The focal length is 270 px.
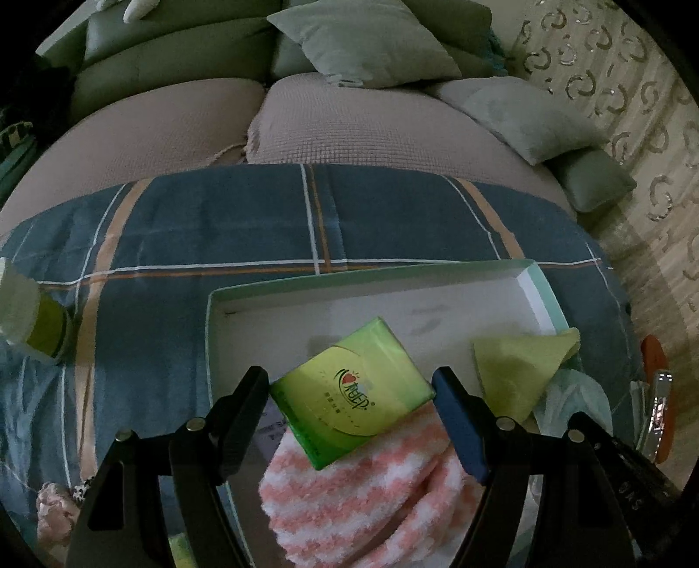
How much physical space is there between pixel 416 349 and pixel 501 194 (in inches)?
12.26

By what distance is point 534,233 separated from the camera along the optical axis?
0.30 meters

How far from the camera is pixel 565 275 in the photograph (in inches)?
10.60

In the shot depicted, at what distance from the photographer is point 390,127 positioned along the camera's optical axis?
0.38m

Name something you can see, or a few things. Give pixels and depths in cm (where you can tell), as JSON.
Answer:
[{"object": "blue plaid blanket", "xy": [218, 227], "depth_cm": 20.7}, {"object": "green tissue pack", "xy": [354, 393], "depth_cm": 10.1}, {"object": "green-and-white bottle", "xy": [31, 315]}, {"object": "pink-and-white striped fuzzy sock", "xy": [349, 493], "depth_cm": 10.6}, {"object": "yellow-green cloth", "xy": [516, 367], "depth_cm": 15.2}]

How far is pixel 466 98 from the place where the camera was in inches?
18.80

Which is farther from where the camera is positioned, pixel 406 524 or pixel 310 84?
pixel 310 84

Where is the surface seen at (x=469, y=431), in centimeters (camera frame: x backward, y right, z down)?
(-7.2, 3.8, 4.1)

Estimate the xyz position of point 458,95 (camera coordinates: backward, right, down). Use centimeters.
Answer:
(-49.2, 28.0, -52.3)

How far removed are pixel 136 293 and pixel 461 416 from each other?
225mm

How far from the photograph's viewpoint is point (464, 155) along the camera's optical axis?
38.5cm

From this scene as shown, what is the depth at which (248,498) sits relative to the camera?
0.380 ft

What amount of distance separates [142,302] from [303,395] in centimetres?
15.6

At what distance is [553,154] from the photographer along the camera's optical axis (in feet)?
1.33

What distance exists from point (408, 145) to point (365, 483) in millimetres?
425

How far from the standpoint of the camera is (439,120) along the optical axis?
0.43 m

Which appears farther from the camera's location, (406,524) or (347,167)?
(347,167)

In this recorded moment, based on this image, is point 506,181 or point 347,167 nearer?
point 347,167
